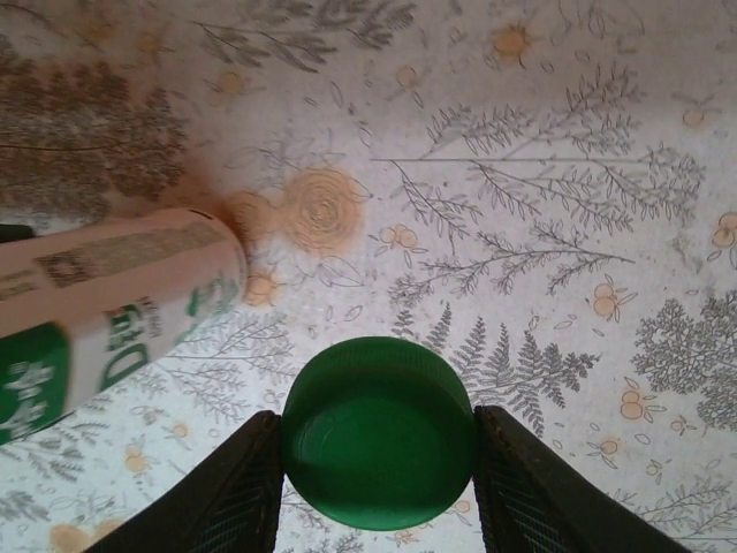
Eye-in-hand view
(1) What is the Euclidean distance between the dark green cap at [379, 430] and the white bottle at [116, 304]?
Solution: 10.1 cm
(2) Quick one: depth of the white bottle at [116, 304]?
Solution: 14.2 cm
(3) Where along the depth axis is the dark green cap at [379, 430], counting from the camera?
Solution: 8.9 cm
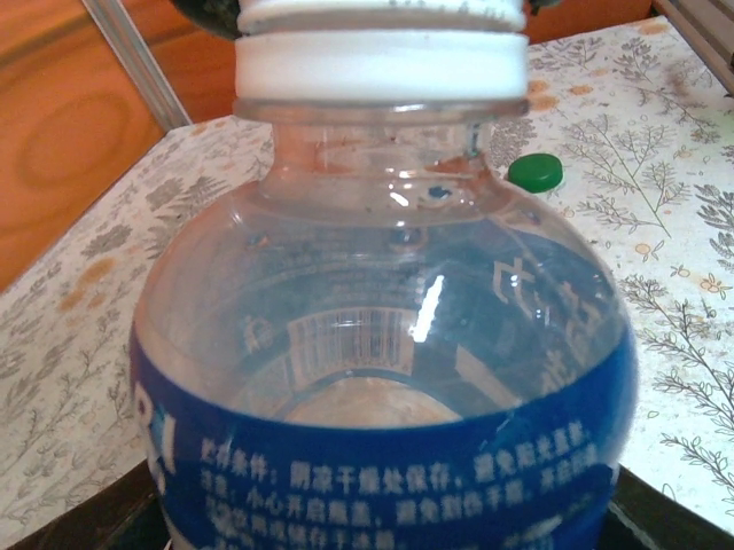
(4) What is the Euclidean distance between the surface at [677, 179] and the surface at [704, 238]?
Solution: 6.3 cm
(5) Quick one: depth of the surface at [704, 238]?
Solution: 26.1 cm
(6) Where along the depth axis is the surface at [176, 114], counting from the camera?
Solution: 76.4 cm
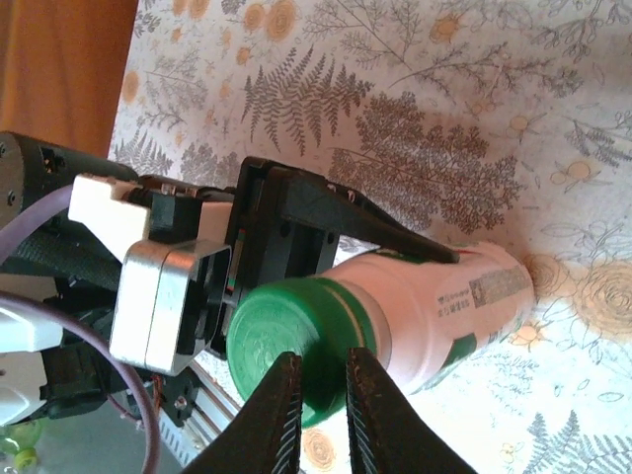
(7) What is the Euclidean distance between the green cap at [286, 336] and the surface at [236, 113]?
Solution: 36.3 cm
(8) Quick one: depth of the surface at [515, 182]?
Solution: 25.0 cm
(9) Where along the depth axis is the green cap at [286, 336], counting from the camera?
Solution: 10.0 cm
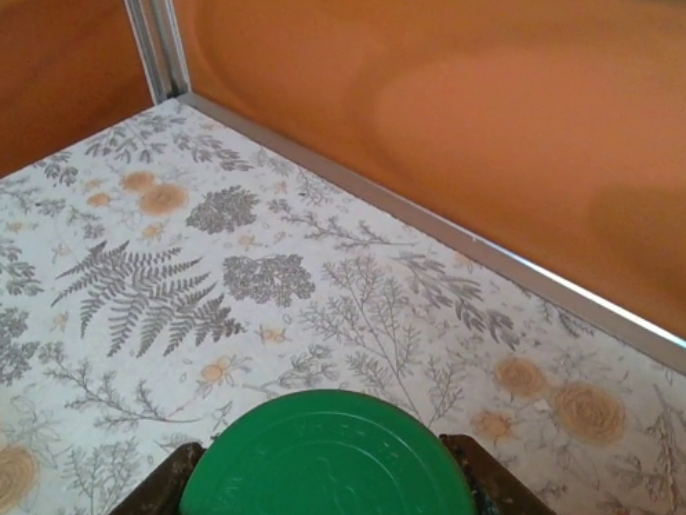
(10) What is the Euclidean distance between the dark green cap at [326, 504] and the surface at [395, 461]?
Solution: 1.2 cm
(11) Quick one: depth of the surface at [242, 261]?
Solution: 40.0 cm
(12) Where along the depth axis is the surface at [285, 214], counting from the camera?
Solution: 43.9 cm
